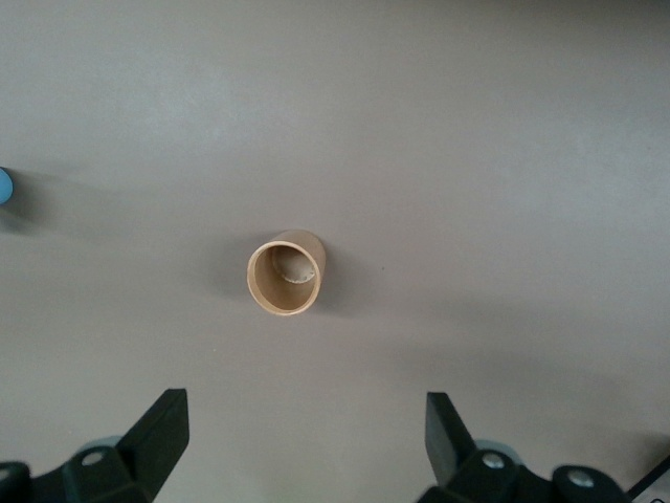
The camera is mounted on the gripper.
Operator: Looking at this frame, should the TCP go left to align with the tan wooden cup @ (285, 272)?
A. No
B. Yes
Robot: B
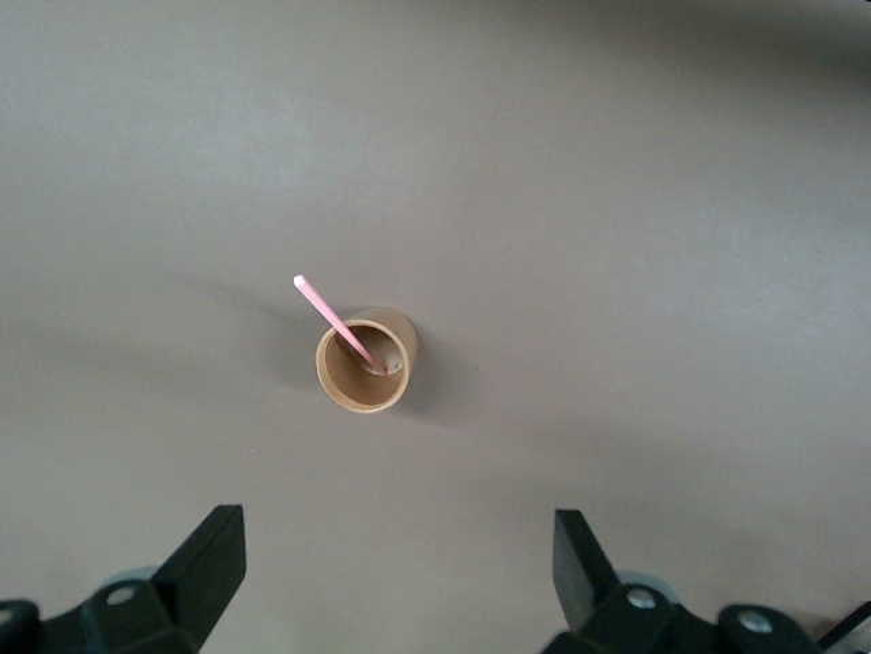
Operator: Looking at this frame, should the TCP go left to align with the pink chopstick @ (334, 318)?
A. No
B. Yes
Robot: B
